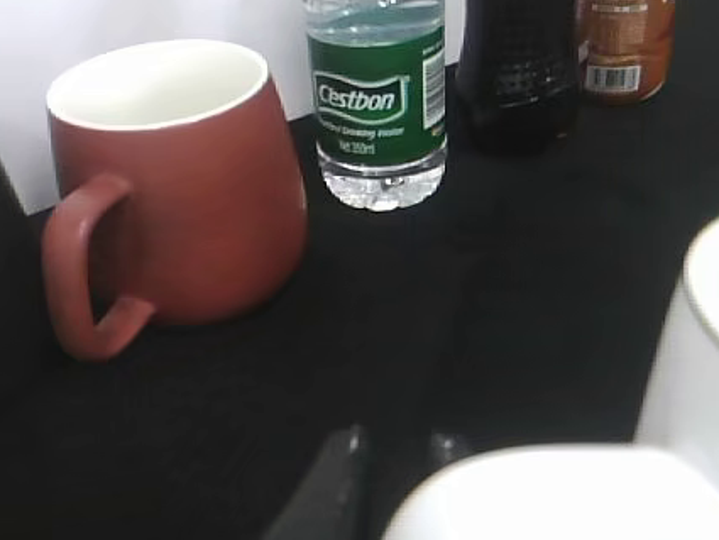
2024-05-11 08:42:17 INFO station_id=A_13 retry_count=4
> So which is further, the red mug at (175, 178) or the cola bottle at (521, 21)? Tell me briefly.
The cola bottle.
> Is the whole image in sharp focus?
No, it is somewhat soft, and the nearest white objects look blurry.
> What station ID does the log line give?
A_13
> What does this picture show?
A mug, a bottle of water, a dark bottle and an orange-brown can stand on a black surface, with white objects in the near right corner.
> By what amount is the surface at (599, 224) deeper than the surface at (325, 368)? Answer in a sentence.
The surface at (599, 224) is 0.064 m farther back.
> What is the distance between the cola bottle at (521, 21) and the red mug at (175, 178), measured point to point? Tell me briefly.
Looks like 0.190 m.
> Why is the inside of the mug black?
It isn't; the inside is white.
